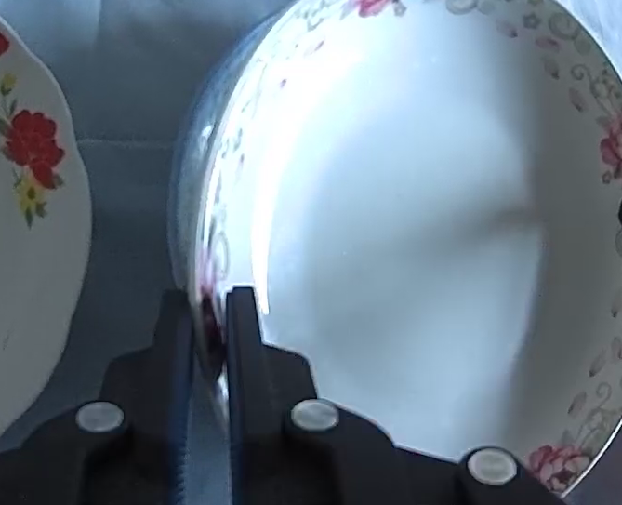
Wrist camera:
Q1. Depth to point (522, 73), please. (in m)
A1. 0.181 m

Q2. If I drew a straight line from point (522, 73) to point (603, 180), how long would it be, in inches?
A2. 2.1 in

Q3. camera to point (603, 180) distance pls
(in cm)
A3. 19.3 cm

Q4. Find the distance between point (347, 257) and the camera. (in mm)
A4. 169 mm

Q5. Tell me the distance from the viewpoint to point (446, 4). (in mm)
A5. 161 mm

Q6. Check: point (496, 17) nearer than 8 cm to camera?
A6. no

